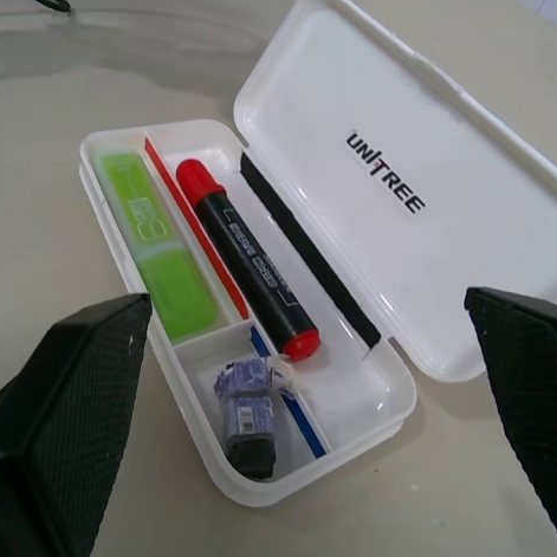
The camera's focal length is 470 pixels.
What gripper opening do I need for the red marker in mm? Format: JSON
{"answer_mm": 18}

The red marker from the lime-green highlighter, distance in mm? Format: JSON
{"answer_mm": 42}

